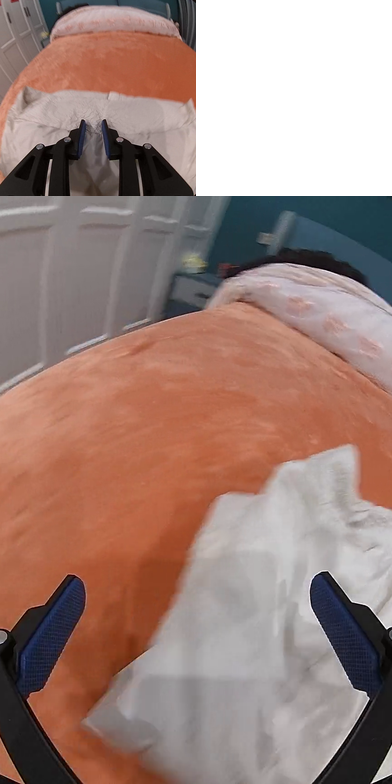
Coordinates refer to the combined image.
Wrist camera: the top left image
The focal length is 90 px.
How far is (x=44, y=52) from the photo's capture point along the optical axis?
2.007 ft

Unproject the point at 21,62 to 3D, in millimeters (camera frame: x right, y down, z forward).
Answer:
(-1078, -519, 912)

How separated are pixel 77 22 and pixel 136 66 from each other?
0.83 m

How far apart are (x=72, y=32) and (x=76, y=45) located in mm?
405

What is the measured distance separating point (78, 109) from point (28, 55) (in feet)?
4.91

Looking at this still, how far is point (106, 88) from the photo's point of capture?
28.6cm

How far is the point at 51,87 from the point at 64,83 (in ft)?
0.17

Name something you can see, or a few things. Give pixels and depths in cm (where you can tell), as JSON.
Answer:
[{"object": "bed", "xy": [123, 60], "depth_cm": 37.3}, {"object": "garment", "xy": [146, 120]}, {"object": "pink quilt", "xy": [108, 19], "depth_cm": 64.7}]

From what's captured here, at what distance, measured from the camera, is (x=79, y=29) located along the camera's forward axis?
756mm

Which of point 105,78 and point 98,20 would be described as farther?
point 98,20

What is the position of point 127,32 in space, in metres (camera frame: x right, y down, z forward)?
(0.287, -0.621, 0.688)

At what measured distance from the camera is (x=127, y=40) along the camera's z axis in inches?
21.20

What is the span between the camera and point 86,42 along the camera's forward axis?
58.8cm

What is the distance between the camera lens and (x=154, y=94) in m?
0.25

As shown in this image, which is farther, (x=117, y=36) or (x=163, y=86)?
(x=117, y=36)

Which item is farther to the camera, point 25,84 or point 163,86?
point 25,84

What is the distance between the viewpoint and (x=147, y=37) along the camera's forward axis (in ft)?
1.98

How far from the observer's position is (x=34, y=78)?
382 millimetres
